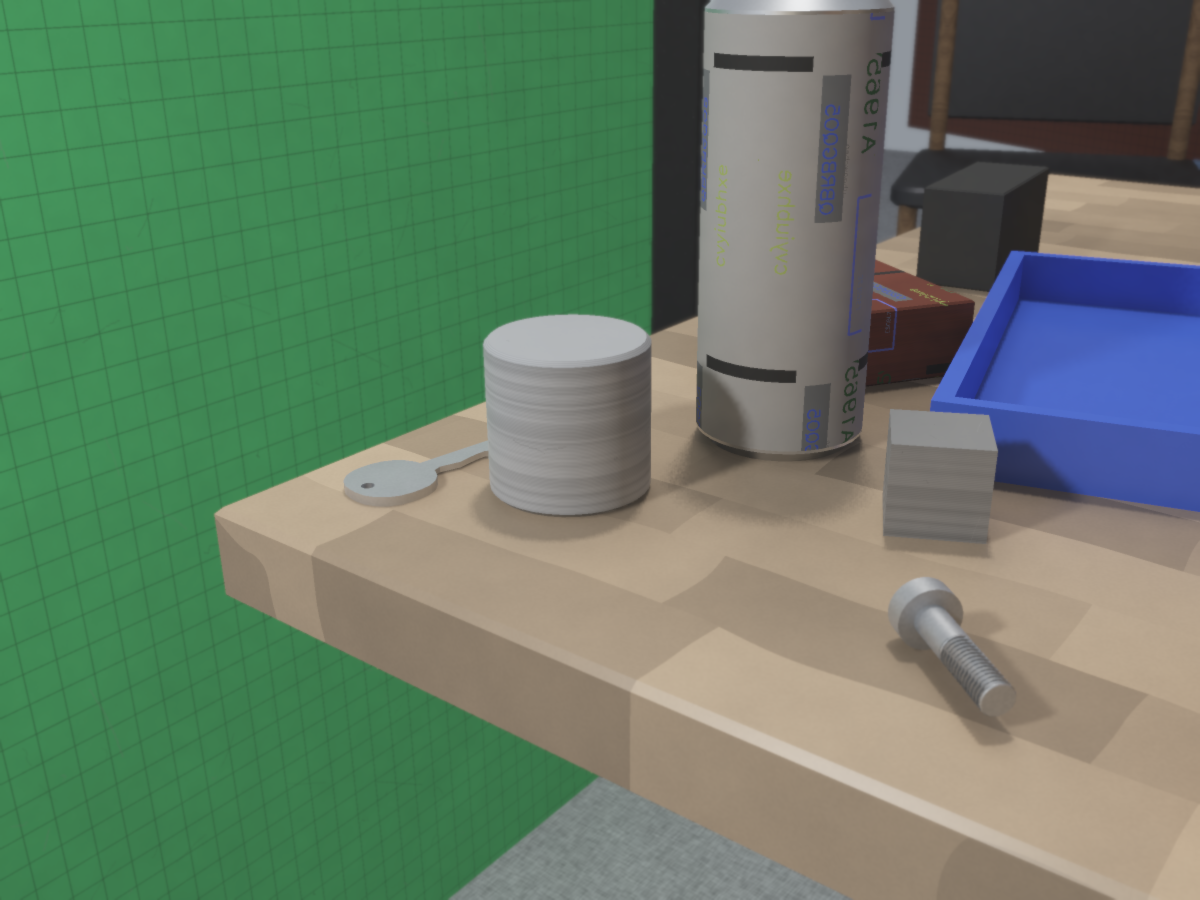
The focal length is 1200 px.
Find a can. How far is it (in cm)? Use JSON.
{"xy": [789, 221], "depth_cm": 33.6}
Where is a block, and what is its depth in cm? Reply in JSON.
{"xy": [939, 476], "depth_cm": 31.1}
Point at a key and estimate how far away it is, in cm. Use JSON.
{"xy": [405, 477], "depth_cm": 35.2}
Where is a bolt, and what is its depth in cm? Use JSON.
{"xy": [940, 632], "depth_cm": 25.4}
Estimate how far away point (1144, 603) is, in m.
0.286
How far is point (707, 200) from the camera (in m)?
0.352
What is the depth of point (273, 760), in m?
0.860
